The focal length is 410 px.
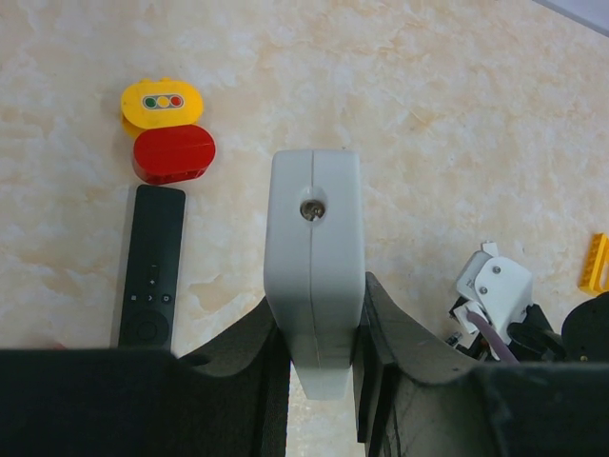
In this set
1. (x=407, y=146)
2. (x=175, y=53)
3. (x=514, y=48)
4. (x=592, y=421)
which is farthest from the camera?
(x=514, y=48)

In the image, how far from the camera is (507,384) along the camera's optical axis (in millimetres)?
35

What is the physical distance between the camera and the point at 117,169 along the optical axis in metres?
0.346

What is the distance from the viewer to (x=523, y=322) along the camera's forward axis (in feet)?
1.091

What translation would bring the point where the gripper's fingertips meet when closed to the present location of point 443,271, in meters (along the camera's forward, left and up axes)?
(0.318, -0.153, -0.031)

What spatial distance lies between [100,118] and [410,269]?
0.332 metres

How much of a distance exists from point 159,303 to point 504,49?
571 millimetres

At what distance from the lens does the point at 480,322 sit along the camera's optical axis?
11.21 inches

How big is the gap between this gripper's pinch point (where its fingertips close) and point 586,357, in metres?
0.196

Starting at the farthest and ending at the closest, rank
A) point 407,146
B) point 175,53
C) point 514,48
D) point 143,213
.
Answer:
point 514,48 → point 407,146 → point 175,53 → point 143,213

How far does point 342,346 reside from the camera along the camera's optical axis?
0.356 ft

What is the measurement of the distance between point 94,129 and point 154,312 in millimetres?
157

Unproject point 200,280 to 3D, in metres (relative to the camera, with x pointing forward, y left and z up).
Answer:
(0.359, 0.089, -0.045)

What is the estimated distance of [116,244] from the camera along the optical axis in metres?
0.338

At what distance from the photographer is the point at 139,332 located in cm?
32.2

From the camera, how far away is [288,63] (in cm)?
42.7

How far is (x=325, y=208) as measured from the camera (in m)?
0.086

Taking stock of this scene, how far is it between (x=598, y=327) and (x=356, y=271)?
9.43 inches

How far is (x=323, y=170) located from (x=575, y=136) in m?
0.685

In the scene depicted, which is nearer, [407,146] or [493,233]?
[407,146]

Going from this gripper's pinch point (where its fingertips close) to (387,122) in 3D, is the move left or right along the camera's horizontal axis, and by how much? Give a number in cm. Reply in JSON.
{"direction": "right", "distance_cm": 8.7}

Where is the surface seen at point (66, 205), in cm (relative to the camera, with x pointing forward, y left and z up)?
(32.8, 18.4, 1.8)

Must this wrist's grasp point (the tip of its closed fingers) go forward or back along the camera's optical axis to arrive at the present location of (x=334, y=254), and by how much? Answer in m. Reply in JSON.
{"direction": "back", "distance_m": 0.066}

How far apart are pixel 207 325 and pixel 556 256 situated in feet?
1.566

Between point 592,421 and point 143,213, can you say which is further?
point 143,213

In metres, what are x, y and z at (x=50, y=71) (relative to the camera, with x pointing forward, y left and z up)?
(0.338, 0.202, 0.125)

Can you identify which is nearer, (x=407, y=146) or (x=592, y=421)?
(x=592, y=421)
